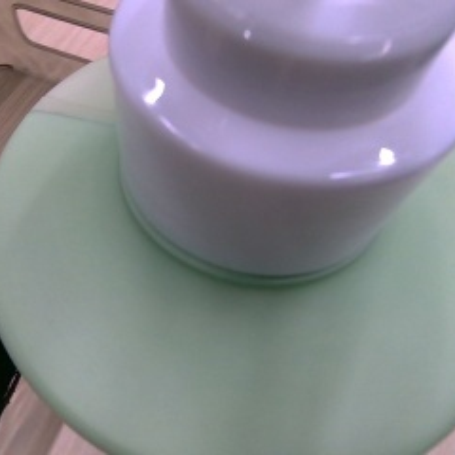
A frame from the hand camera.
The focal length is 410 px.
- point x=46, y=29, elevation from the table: 0.00 m
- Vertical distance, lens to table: 0.23 m
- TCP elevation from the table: 0.13 m
